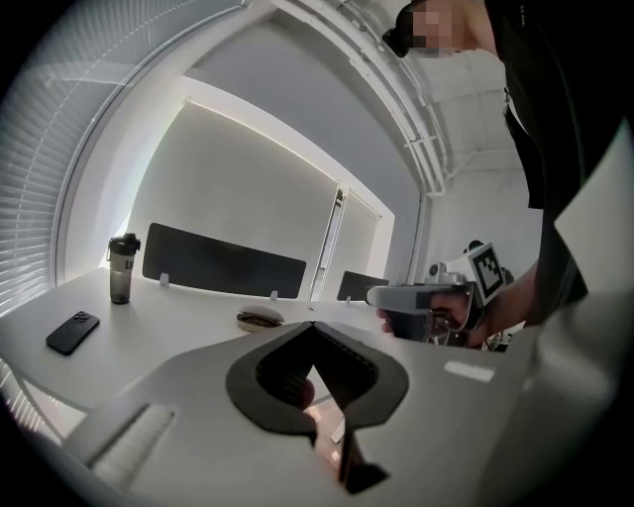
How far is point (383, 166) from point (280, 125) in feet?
4.24

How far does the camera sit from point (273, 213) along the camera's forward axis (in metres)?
0.95

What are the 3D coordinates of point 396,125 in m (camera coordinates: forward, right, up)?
(1.612, 1.140, 1.807)

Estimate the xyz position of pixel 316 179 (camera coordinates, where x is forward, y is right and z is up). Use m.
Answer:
(1.149, -0.005, 0.582)

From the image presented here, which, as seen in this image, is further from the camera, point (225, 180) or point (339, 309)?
point (339, 309)

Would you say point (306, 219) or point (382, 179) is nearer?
point (306, 219)

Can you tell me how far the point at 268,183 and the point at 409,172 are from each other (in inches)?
96.90

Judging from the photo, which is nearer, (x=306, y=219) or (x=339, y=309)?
(x=339, y=309)

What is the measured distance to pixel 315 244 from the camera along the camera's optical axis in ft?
3.94

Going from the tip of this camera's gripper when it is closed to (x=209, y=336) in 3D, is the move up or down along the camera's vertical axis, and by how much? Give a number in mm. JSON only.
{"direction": "down", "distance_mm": 189}

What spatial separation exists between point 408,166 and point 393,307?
292.8 cm

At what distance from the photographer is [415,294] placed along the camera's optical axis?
5.30 inches

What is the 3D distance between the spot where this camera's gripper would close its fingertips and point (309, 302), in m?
0.87

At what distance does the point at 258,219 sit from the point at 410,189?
2483 millimetres

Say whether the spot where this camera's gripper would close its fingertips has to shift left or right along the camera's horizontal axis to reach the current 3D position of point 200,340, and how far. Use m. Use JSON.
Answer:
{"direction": "left", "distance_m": 0.319}

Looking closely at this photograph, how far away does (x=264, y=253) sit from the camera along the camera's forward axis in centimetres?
73.2

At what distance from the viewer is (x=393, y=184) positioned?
1723mm

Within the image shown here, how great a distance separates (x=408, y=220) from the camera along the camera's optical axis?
213.3cm

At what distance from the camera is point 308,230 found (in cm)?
114.4

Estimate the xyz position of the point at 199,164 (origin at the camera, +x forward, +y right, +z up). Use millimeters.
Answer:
(628, -646, 475)

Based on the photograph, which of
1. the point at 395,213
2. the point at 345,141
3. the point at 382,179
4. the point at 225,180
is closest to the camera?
the point at 225,180

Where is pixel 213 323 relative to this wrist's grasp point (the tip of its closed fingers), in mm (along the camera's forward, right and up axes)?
(291, -345, -183)

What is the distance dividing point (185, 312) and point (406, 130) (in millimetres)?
2643

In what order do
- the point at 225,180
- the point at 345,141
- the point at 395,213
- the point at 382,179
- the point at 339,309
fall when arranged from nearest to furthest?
the point at 225,180, the point at 339,309, the point at 345,141, the point at 382,179, the point at 395,213

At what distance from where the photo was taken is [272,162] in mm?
905

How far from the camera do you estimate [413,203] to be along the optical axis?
7.559 feet

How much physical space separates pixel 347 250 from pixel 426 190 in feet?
8.30
